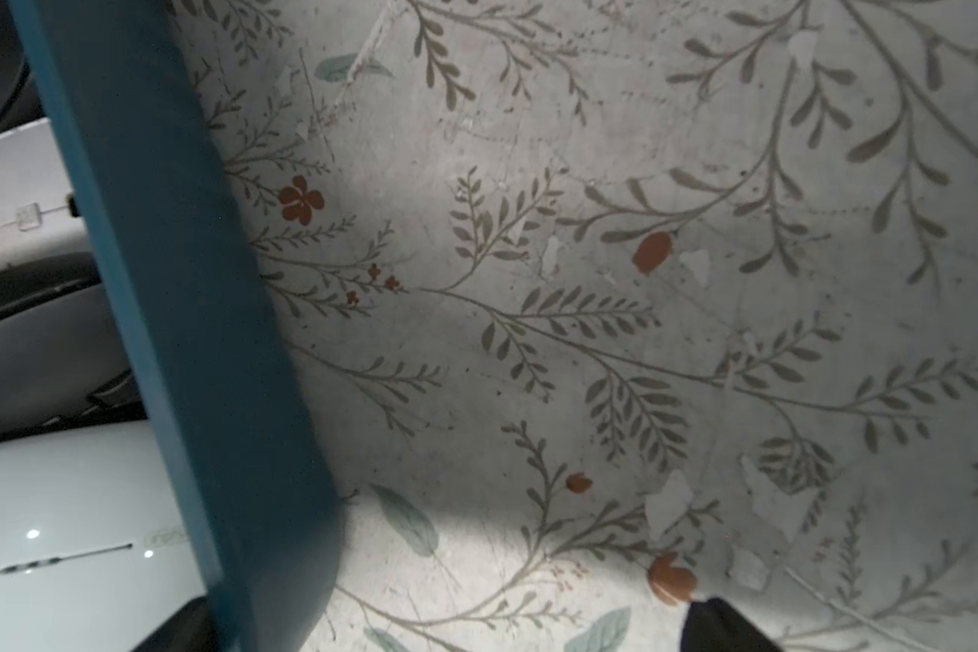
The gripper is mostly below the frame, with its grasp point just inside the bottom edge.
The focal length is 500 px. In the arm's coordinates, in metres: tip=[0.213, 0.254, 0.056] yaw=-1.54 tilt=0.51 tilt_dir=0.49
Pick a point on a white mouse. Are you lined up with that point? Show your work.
White mouse: at (9, 565)
Going straight down, the gripper lands at: (507, 528)
Gap right in the image ≈ -0.106 m
Gap up in the image ≈ 0.001 m
Image right, in the arm's axes = (cos(yaw), sin(yaw)) = (cos(-1.54), sin(-1.54)) = (0.031, -1.000)
Image up, in the arm's axes = (-sin(yaw), cos(yaw)) = (1.000, 0.031)
Move = gap right * image right + gap up * image up = -0.106 * (0.031, -1.000) + 0.001 * (1.000, 0.031) = (-0.002, 0.106) m
Goal = tip + move = (0.213, 0.254) + (-0.002, 0.106) = (0.211, 0.360) m
Distance to move = sqrt((-0.002)^2 + 0.106^2) = 0.106 m
Lined up (within 0.02 m)? 0.106 >= 0.02, so no
